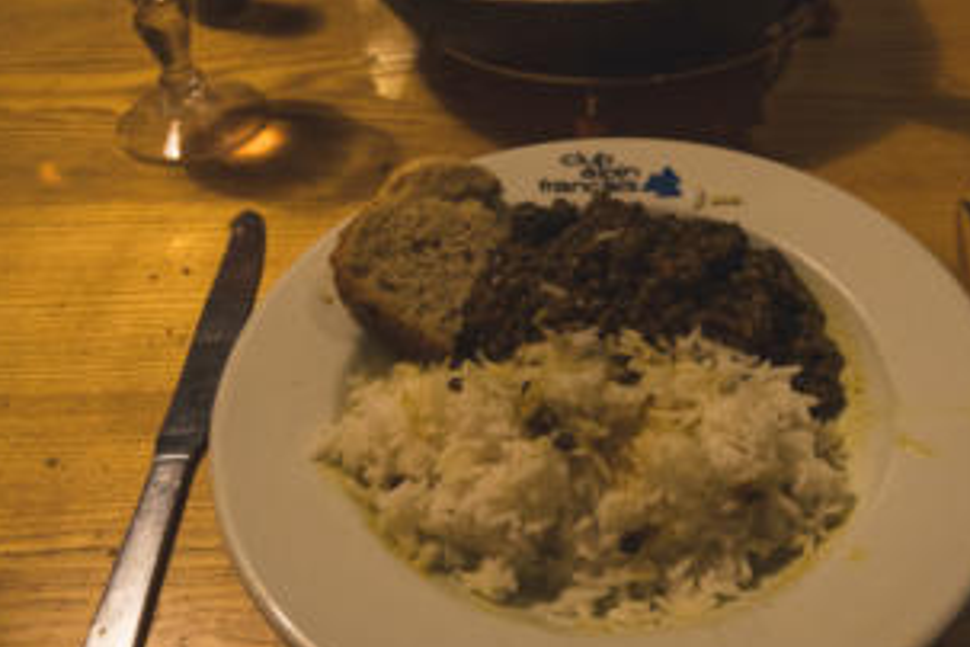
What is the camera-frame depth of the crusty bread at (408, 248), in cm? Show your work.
Edge pixels: (468, 160), (386, 349)
Physical span across the view ≈ 7.7 cm
Span in pixels = √((468 − 386)² + (349 − 160)²) = 206 px
Focal length ≈ 1310 px
Distance from the camera = focal length × physical span ÷ span in pixels = 1310 × 7.7 ÷ 206 = 49.0 cm
